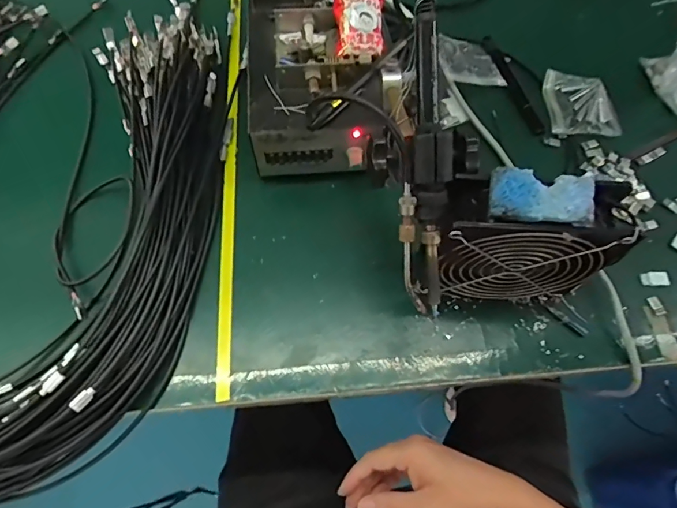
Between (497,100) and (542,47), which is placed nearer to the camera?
(497,100)

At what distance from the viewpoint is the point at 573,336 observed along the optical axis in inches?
14.77

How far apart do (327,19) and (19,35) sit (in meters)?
0.337

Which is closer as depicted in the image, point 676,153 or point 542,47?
point 676,153

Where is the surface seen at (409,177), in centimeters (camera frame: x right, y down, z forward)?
(4.4, -4.7, 28.5)

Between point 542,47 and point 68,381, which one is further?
point 542,47

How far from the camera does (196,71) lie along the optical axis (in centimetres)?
46.1

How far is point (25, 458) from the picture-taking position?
1.048 ft

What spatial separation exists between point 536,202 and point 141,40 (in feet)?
1.387

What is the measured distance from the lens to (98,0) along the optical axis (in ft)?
1.685

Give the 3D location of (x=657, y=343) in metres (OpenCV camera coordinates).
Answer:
(0.257, 0.072, 0.371)

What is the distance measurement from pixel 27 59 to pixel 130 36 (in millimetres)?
110

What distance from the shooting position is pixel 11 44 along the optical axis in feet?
1.554

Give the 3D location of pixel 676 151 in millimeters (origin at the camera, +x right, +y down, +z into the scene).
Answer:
(326, -99, 445)

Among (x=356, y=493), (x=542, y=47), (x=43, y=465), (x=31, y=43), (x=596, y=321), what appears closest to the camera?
(x=43, y=465)

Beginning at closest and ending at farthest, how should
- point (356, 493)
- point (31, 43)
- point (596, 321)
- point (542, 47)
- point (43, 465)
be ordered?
point (43, 465) → point (596, 321) → point (356, 493) → point (31, 43) → point (542, 47)

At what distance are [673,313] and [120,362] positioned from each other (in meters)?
0.447

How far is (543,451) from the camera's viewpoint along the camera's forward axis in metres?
0.566

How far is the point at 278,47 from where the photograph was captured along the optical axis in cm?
40.4

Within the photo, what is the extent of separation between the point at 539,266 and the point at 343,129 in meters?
0.184

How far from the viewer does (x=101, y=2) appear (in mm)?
512

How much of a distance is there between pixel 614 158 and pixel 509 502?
12.87 inches

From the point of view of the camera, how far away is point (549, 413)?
23.58 inches
